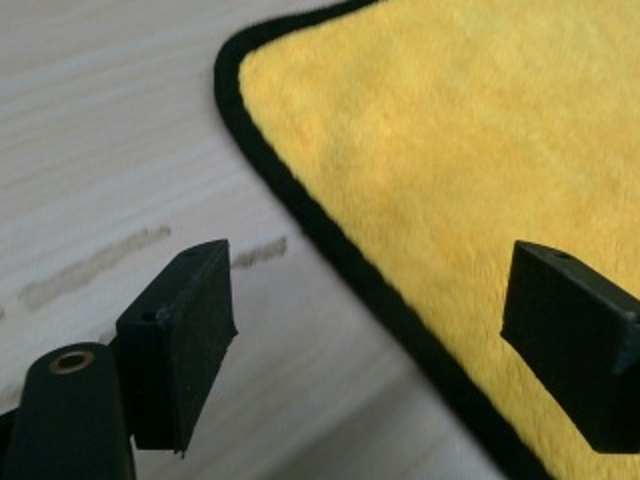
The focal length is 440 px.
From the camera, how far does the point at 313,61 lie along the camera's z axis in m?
0.182

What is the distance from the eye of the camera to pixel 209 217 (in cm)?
14.4

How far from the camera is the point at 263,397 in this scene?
12.0 cm

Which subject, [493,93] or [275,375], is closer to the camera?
[275,375]

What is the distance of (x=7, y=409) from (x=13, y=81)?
0.121 meters

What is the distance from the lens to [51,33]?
179mm

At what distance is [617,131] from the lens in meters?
0.175

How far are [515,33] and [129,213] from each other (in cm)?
18.6

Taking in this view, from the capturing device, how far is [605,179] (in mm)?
163

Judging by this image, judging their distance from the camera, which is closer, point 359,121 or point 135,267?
point 135,267

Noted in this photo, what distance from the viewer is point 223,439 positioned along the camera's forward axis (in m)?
0.115

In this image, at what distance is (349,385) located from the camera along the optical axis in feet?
0.403

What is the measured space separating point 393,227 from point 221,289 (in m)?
0.074

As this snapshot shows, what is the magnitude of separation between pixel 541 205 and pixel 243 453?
0.423ft

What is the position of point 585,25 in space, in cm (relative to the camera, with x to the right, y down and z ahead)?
(12.9, -10.5, 20.6)

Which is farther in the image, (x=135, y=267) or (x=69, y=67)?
(x=69, y=67)

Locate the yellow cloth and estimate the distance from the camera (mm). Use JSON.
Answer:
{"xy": [549, 151], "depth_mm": 168}

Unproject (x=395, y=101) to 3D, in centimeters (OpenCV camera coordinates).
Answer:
(3.0, -5.6, 17.4)
